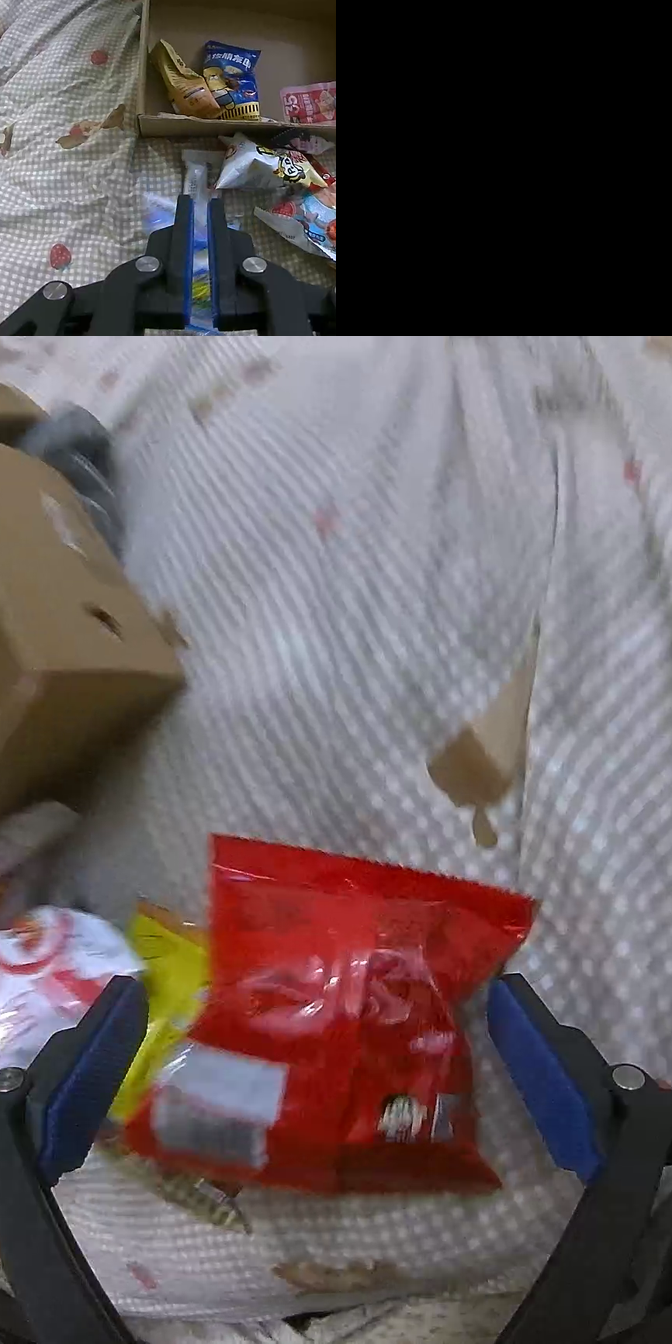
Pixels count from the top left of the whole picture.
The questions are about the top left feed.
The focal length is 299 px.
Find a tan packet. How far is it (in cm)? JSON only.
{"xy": [180, 84], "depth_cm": 31.1}
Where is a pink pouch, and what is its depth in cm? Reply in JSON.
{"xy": [322, 101], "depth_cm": 35.7}
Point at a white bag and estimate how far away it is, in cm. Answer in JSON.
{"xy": [260, 166], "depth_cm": 24.6}
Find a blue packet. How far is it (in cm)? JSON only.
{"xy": [235, 80], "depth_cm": 31.7}
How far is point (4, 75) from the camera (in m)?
0.322
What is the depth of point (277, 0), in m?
0.356
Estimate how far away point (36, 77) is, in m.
0.328
